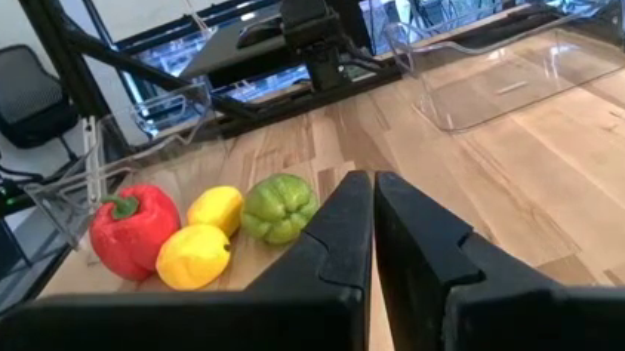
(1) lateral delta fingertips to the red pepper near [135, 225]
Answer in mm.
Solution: 189 to the left
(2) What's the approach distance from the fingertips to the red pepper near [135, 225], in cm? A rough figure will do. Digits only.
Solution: 27
